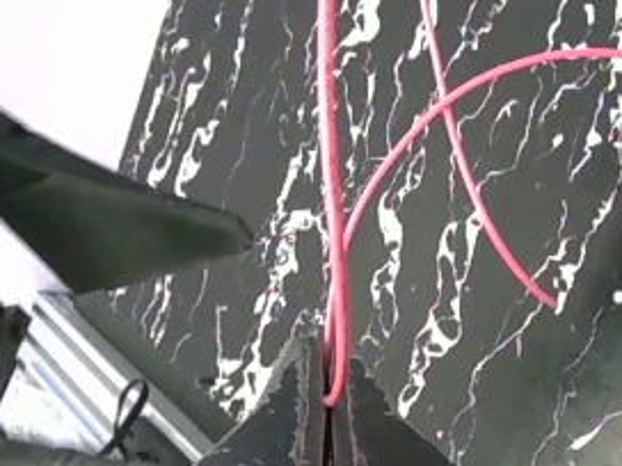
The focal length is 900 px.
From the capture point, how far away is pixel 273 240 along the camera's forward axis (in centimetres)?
62.7

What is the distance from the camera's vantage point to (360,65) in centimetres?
58.4

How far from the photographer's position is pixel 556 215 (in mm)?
466

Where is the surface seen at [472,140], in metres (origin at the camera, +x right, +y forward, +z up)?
(0.093, 0.512, 0.053)

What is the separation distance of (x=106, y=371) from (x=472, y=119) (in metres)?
0.41

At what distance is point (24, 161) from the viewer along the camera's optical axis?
28.0 centimetres

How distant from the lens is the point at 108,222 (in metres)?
0.29

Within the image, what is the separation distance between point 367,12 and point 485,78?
118mm

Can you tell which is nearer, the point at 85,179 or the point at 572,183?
the point at 85,179

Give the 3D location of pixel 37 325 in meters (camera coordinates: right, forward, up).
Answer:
(-0.259, 0.858, -0.088)

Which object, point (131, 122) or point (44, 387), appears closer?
point (131, 122)

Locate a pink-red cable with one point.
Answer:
(581, 55)

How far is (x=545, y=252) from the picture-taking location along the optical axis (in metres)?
0.47

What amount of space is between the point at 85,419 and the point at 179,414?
0.13m

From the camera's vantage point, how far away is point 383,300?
1.795 feet

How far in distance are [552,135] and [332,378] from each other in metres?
0.38

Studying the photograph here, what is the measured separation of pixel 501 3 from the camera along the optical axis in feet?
1.67

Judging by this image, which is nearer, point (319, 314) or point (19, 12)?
point (319, 314)
